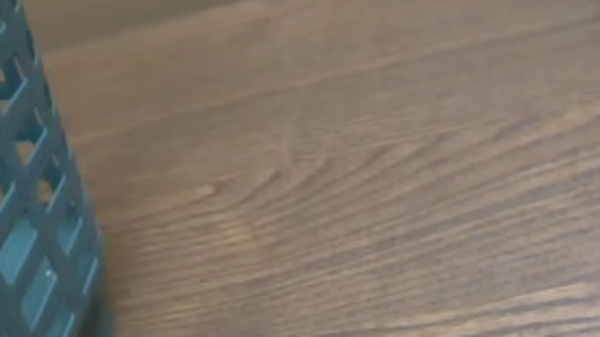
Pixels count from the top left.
* **which nearer pixel (270, 90) vs pixel (568, 272):** pixel (568, 272)
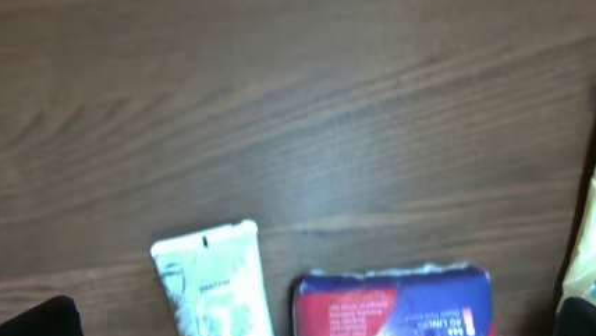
* **which nearer pixel (570, 20) vs pixel (379, 333):** pixel (379, 333)
